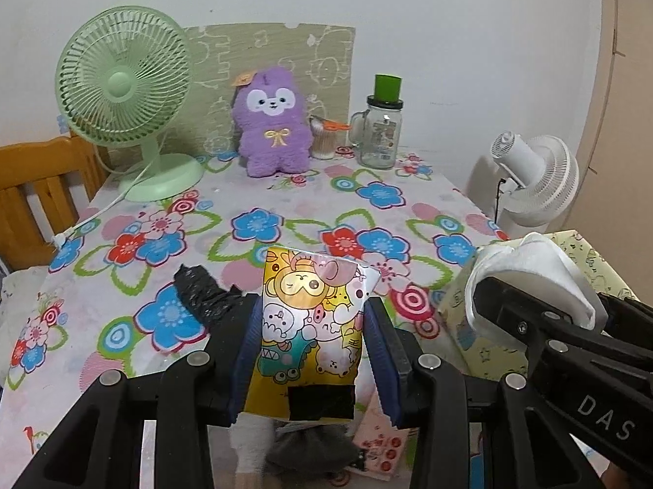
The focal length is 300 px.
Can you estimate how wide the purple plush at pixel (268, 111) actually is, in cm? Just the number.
12.0
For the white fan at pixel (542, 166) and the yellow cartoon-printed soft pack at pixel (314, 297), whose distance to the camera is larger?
white fan
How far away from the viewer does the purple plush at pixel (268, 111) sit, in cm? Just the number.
51.1
